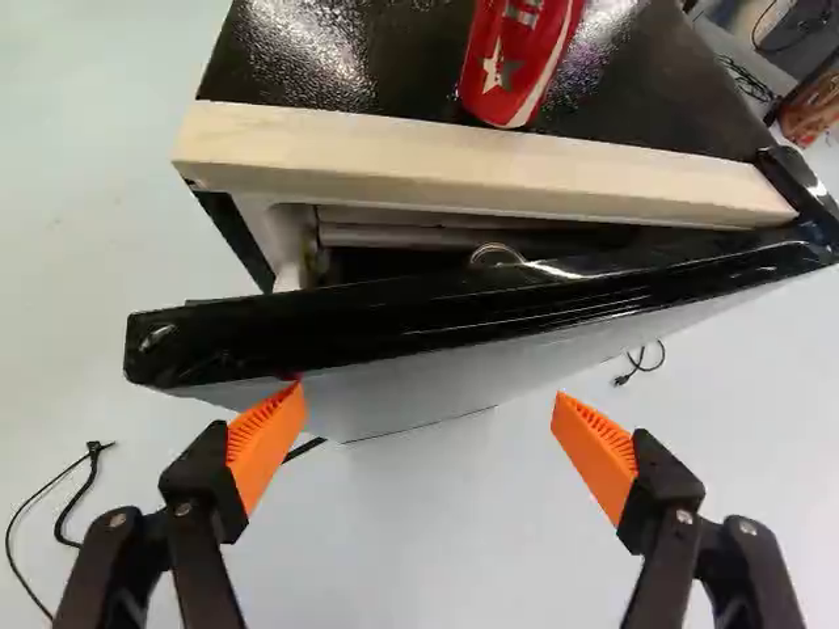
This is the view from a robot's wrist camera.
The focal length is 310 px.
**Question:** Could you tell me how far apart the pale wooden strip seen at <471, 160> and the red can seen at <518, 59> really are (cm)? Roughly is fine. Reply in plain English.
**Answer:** A straight line from the pale wooden strip seen at <471, 160> to the red can seen at <518, 59> would be 6 cm long.

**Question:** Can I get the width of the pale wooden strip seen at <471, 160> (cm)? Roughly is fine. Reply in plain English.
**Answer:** Edge to edge, the pale wooden strip seen at <471, 160> spans 6 cm.

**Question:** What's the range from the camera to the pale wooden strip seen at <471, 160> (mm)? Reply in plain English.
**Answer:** The distance between the lens and the pale wooden strip seen at <471, 160> is 207 mm.

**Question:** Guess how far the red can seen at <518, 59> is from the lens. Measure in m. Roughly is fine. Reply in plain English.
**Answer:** Relative to the camera, the red can seen at <518, 59> sits at a depth of 0.18 m.

